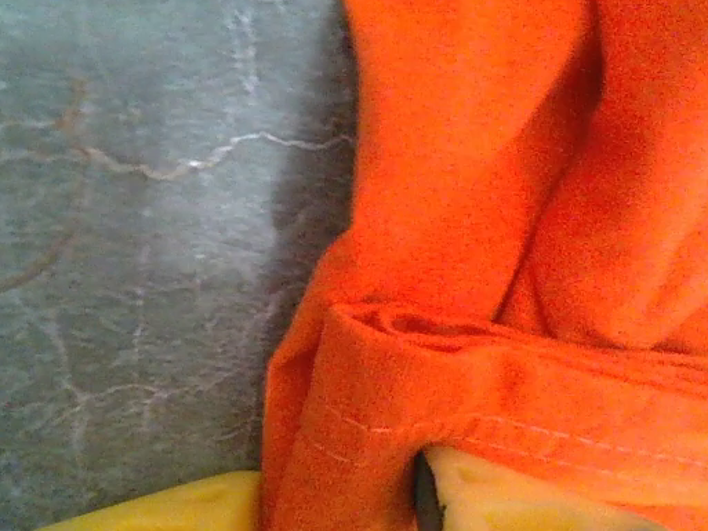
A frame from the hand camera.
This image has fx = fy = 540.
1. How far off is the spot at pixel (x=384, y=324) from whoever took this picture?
8.1 cm
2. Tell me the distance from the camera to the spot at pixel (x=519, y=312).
9.3 cm
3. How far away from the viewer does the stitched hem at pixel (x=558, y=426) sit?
9.3 cm
